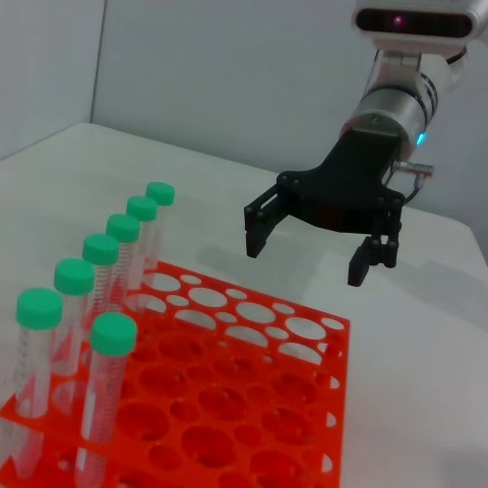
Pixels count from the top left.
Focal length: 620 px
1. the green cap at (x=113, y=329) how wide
~2.0 cm
